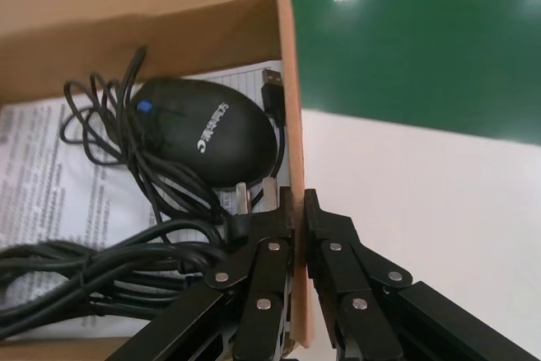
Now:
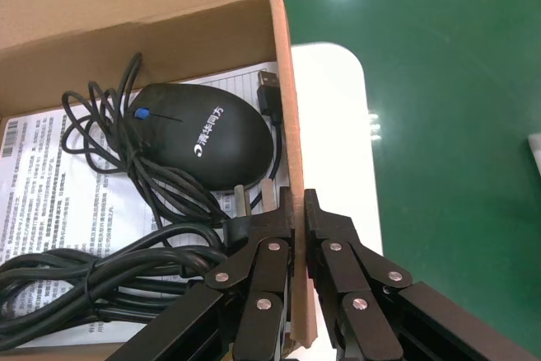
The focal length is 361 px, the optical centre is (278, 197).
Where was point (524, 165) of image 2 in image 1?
out of view
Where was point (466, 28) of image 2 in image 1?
out of view
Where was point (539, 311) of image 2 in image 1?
out of view
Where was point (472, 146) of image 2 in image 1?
out of view
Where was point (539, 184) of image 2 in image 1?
out of view
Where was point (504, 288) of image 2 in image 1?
out of view
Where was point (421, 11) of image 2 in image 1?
out of view
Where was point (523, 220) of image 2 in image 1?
out of view
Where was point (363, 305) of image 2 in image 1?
on the gripper
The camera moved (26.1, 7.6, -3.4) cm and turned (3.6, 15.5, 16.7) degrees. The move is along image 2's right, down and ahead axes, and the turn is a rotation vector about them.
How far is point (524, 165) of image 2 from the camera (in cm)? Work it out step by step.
In image 1: out of view, so can't triangulate
Depth by eye ≈ 104.2 cm
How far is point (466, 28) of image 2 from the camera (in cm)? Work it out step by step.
In image 1: out of view, so can't triangulate
Depth by eye ≈ 118.4 cm
